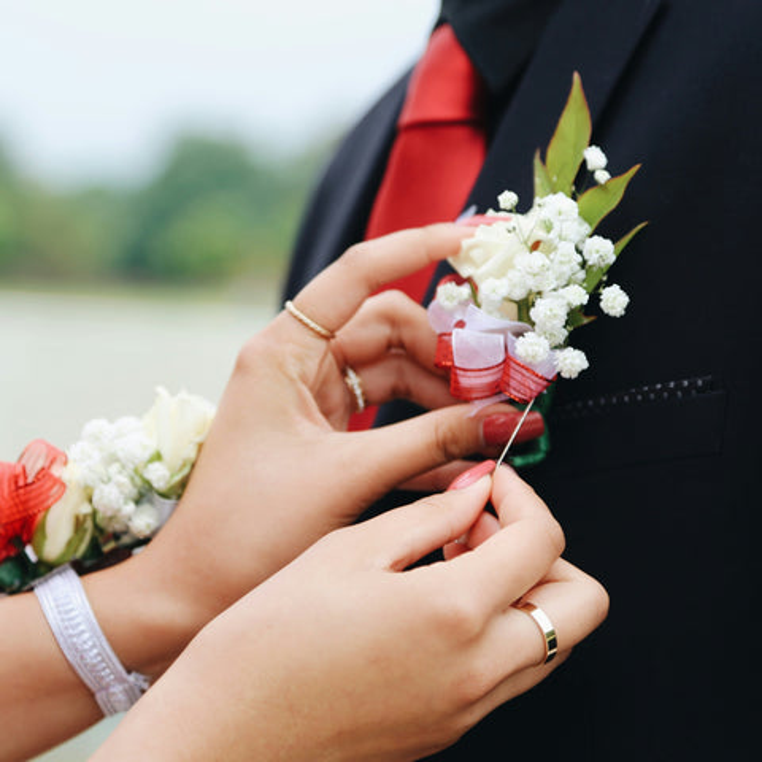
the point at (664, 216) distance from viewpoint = 44.4 centimetres
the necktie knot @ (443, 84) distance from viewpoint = 56.9 centimetres
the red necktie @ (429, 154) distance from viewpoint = 57.6 centimetres
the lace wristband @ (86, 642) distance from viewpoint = 46.8 centimetres
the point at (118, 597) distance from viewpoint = 47.3 centimetres
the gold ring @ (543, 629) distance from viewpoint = 38.4 centimetres
